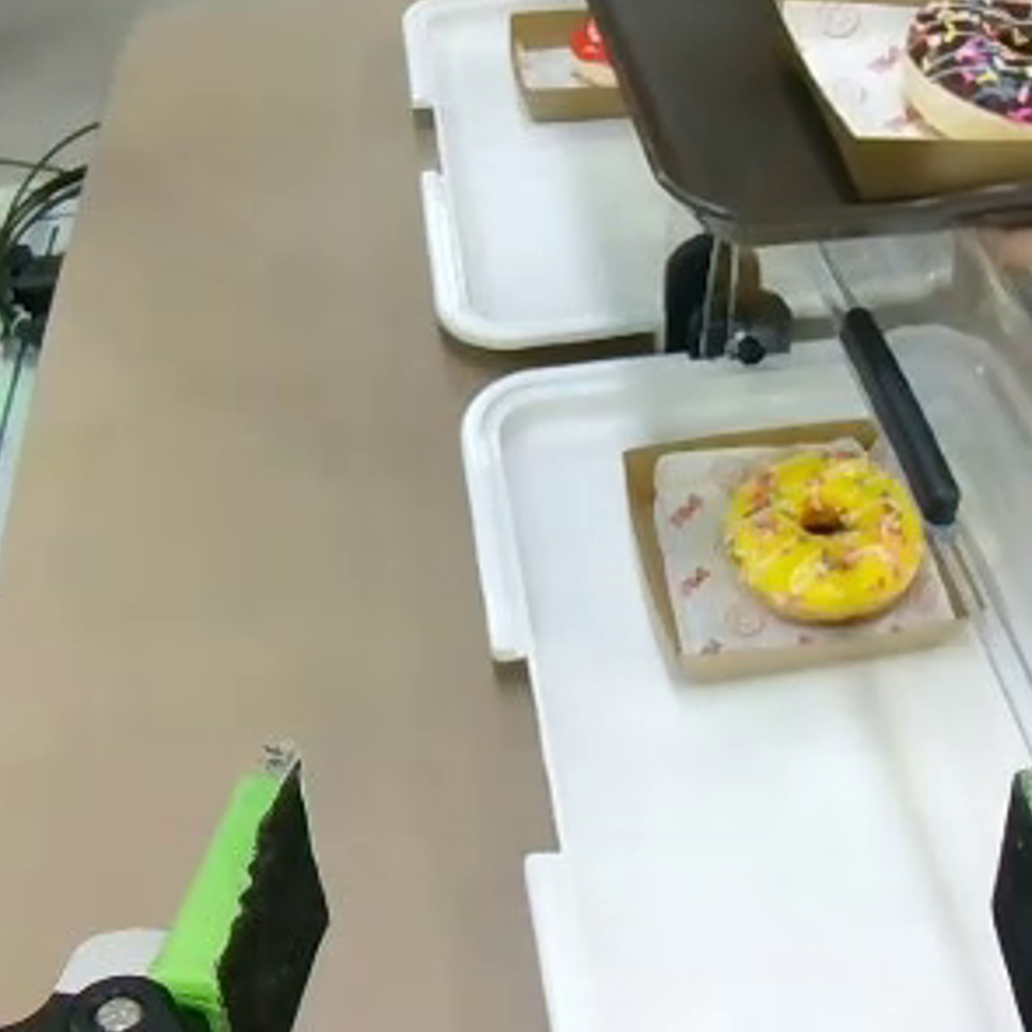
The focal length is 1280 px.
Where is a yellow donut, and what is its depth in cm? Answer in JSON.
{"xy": [820, 529], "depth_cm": 59.5}
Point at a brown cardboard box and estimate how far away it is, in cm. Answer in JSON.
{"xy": [883, 162], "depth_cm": 45.8}
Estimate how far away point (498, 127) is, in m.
0.889
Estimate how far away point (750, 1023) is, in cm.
44.9
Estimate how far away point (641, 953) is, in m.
0.471
